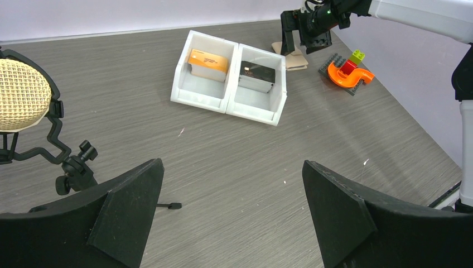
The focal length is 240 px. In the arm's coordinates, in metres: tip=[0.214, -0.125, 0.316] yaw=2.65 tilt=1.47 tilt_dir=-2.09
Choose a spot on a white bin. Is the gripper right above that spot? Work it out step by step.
White bin: at (201, 99)
Spot straight below the gripper: (190, 247)
Gap right in the image ≈ -0.009 m (as if seen from straight overhead; perspective puts the point's pixel right of the landing spot)
Gap up in the image ≈ 0.282 m
Image right, in the arm's axes = (cos(yaw), sin(yaw)) = (cos(2.65), sin(2.65)) = (-0.882, 0.472)
Image up, in the arm's axes = (-sin(yaw), cos(yaw)) = (-0.472, -0.882)
Move = gap right × image right + gap up × image up = -0.009 × (-0.882, 0.472) + 0.282 × (-0.472, -0.882) = (-0.125, -0.253) m
Target = tip + move = (0.214, -0.125) + (-0.125, -0.253) = (0.089, -0.378) m
Distance to move = √((-0.125)² + (-0.253)²) = 0.282 m
Lined up (within 0.02 m)? 0.282 ≥ 0.02, so no
